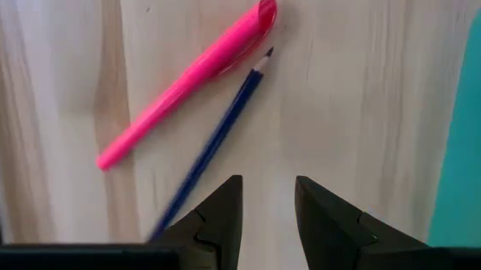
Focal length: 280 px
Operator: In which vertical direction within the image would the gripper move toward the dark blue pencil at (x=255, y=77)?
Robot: Up
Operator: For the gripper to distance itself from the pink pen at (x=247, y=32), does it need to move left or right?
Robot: Right
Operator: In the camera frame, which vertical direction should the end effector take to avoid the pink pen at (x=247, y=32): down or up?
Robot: Down
